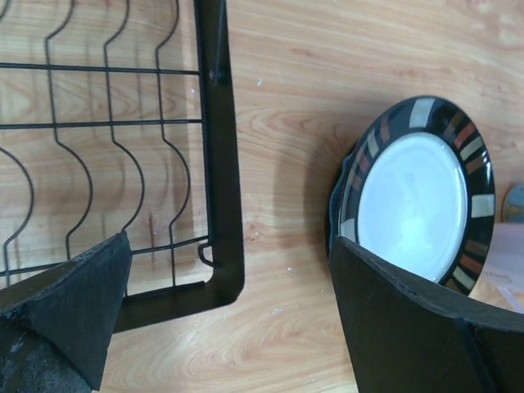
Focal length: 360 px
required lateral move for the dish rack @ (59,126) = Left
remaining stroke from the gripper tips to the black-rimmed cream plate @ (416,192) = 143 mm
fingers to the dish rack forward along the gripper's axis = 114 mm
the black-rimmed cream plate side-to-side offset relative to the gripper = 181 mm right
